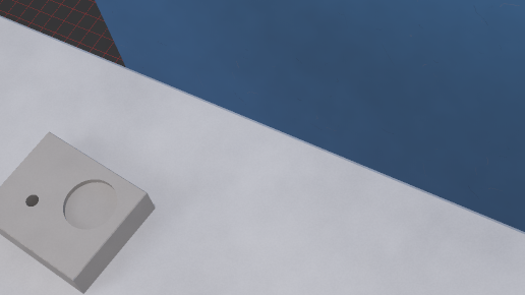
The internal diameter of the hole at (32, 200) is 0.3 in.
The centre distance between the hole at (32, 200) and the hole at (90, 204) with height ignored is 1.2 in.
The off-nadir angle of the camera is 33°.
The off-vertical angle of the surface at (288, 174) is 90°.
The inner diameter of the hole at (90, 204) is 1.1 in.
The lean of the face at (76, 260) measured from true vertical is 90°.
